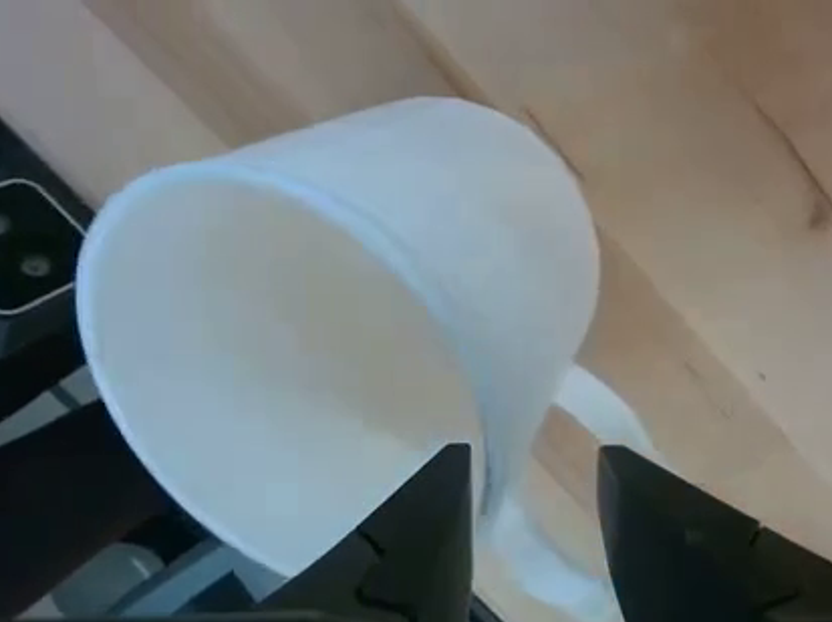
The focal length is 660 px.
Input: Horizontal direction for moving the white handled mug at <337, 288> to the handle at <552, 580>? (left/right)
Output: Right.
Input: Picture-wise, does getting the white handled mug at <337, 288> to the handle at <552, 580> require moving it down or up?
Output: Down.
